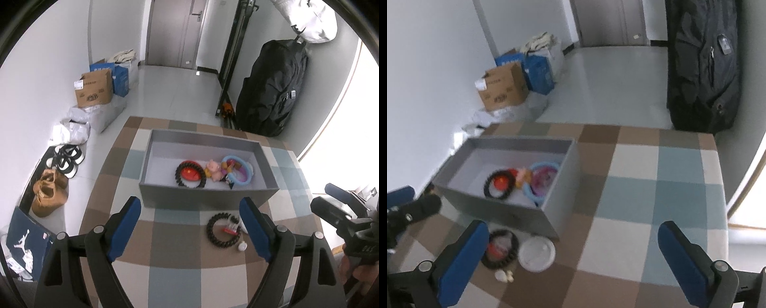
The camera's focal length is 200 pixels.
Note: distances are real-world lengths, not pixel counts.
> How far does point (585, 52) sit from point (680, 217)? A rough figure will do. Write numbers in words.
two hundred thirty-eight centimetres
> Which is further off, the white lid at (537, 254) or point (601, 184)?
point (601, 184)
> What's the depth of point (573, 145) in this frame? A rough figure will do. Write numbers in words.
twenty-two centimetres
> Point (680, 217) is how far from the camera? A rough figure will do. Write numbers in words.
nineteen centimetres
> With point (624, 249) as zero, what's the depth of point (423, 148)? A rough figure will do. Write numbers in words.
sixty-nine centimetres
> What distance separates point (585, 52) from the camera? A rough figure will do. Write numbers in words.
two hundred twenty centimetres
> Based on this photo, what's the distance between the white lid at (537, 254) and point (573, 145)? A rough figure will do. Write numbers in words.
twelve centimetres
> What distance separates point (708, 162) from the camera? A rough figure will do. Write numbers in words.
twenty-three centimetres
